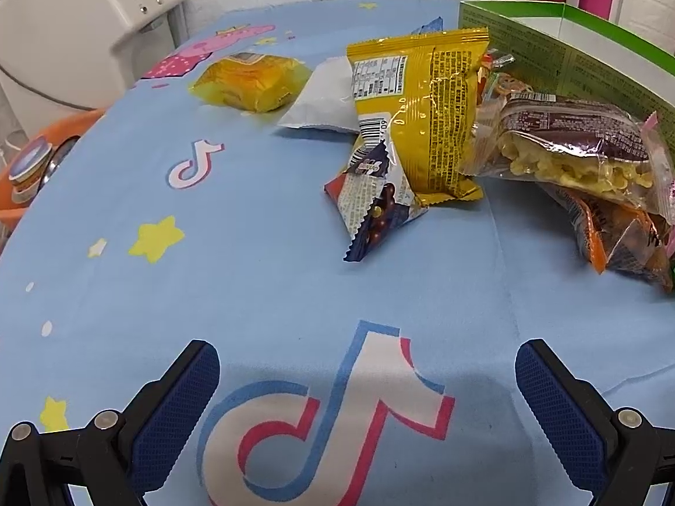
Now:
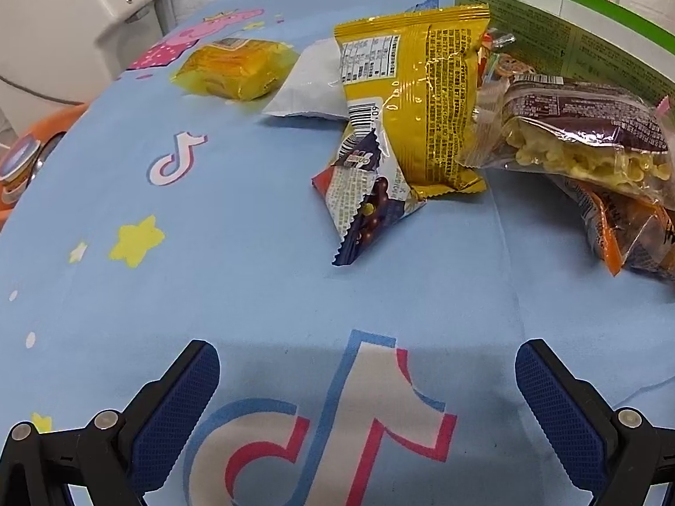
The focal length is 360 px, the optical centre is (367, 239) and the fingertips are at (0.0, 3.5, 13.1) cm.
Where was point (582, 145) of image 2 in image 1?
[568, 156]
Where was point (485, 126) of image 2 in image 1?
[483, 139]
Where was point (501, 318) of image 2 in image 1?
[495, 313]
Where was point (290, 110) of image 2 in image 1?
[304, 123]
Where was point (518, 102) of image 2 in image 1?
[512, 117]
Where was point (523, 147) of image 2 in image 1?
[516, 159]
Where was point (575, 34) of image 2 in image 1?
[569, 54]
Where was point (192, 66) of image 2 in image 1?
[210, 77]
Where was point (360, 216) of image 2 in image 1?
[370, 218]
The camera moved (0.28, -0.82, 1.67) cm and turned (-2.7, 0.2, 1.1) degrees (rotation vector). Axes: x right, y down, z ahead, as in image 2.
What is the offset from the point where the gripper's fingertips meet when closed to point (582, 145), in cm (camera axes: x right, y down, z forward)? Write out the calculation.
Match in image 1: (568, 156)
Lens distortion: too large to triangulate
Depth by eye ≈ 12.7 cm
Right of the camera ≈ 8.9 cm
Down from the camera ≈ -3.9 cm
Offset = (right, down, depth) - fingertips = (8.9, -3.9, 12.7) - (0.0, 3.5, 13.1) = (8.9, -7.4, -0.4) cm
Between the fingers? no
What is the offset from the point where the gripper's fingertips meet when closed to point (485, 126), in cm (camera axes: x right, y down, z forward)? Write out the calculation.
Match in image 1: (483, 139)
Lens distortion: small
Without the rotation = (483, 139) rotated by (2.7, -0.2, -1.1) degrees = (481, 118)
Parallax in y = 118 - 126 = -8 px, too small to triangulate
Depth by eye ≈ 16.1 cm
Right of the camera ≈ 5.7 cm
Down from the camera ≈ -5.5 cm
Offset = (right, down, depth) - fingertips = (5.7, -5.5, 16.1) - (0.0, 3.5, 13.1) = (5.7, -9.0, 3.0) cm
Between the fingers? no
